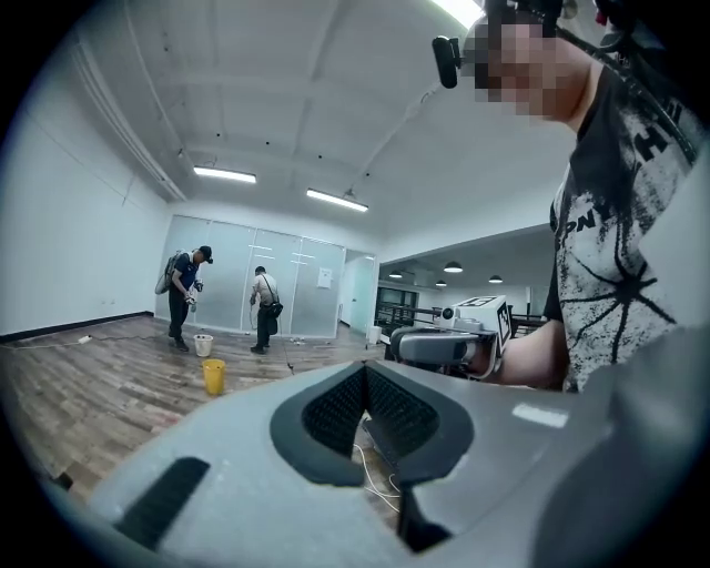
Question: depth from camera for point 409,293
A rough figure will do.
Answer: 5.5 m

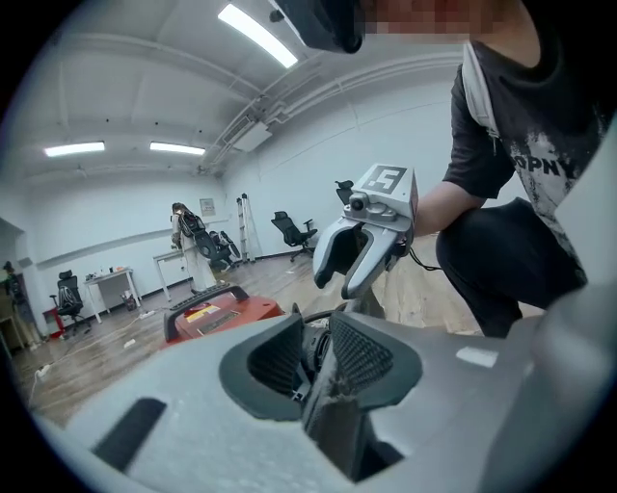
Question: depth from camera for point 265,112
A rough figure will do.
Answer: 2.3 m

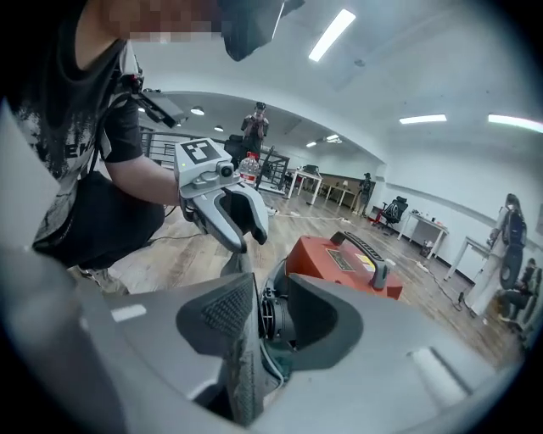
Question: depth from camera for point 283,102
A rough figure will do.
Answer: 2.7 m

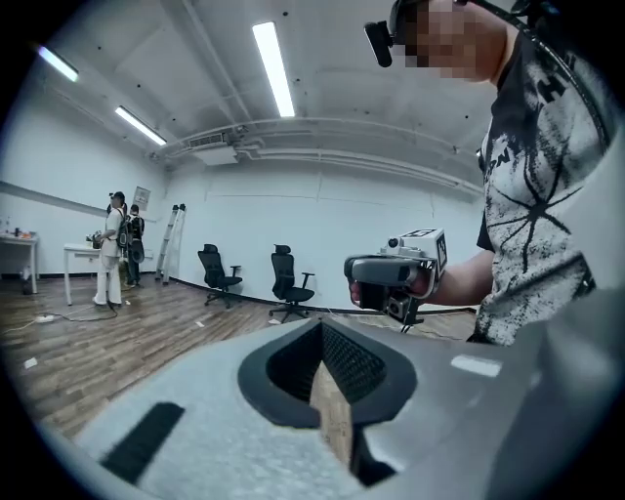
Question: depth from camera for point 384,302
A rough figure will do.
Answer: 0.2 m

